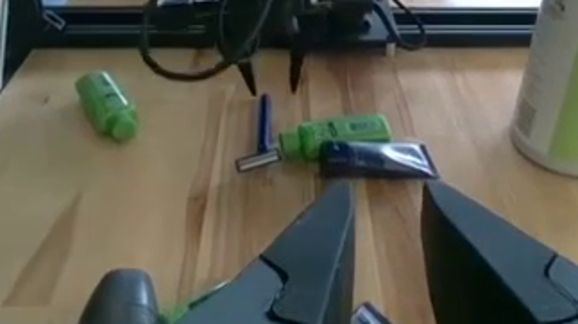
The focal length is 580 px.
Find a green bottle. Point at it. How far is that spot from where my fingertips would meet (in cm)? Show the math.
Where the fingertips would meet: pixel (396, 200), depth: about 10.9 cm
Green bottle: pixel (108, 110), depth: about 52.9 cm
Forward = object depth - fingertip depth = 52.9 - 10.9 = 42.0 cm
Right of the fingertips: about -22.4 cm
Down from the fingertips: about -1.2 cm
Total distance = sqrt(forward^2 + right^2 + down^2) = sqrt(42.0^2 + (-22.4)^2 + (-1.2)^2) = 47.6 cm
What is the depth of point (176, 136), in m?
0.54
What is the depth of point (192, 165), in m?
0.51
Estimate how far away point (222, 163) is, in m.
0.51
